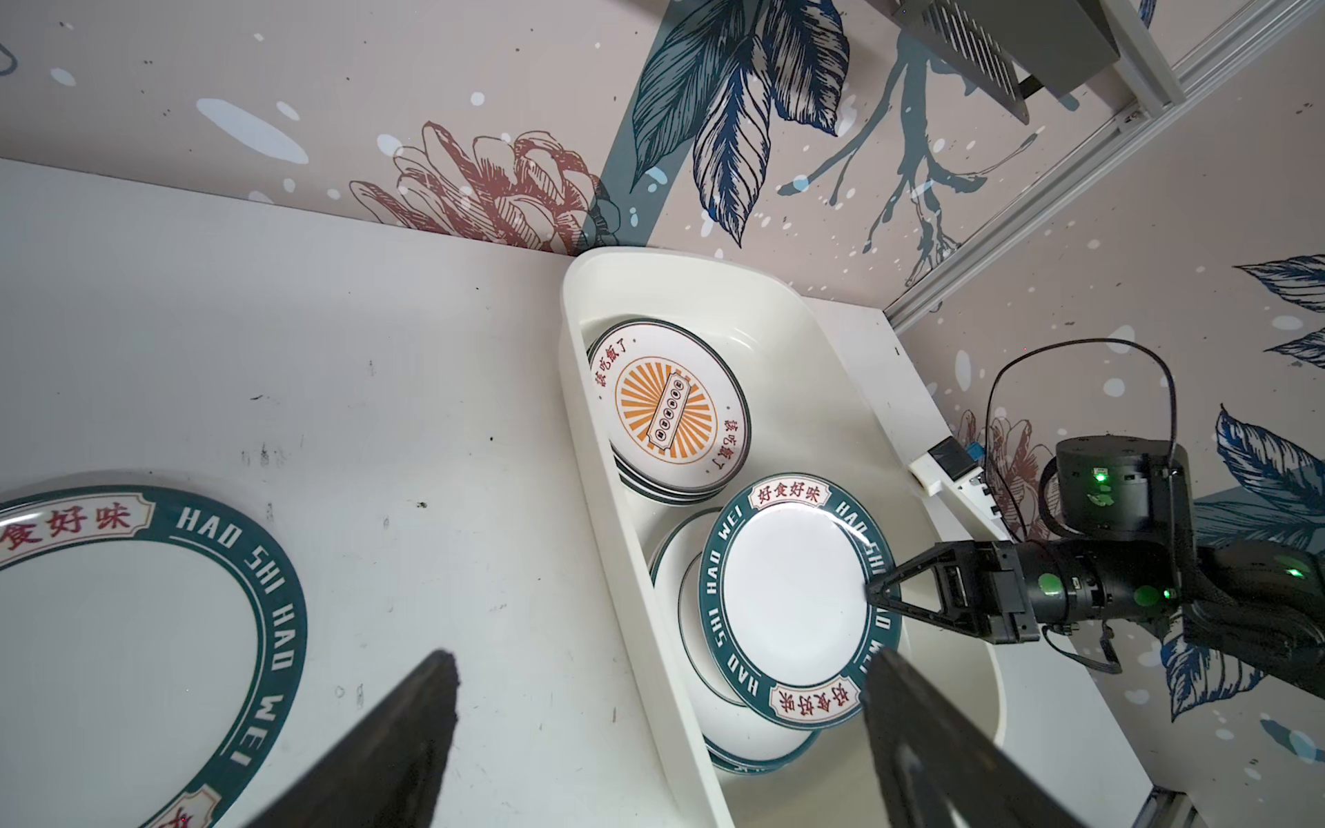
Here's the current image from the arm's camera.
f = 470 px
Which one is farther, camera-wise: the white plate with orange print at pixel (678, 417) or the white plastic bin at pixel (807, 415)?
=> I think the white plastic bin.
